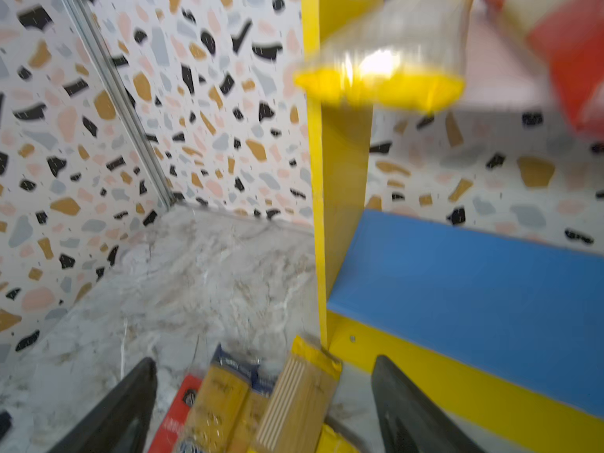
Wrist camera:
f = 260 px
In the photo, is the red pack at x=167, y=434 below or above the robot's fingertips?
Below
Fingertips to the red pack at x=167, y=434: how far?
Around 38.9 centimeters
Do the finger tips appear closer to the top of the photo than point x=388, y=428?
Yes
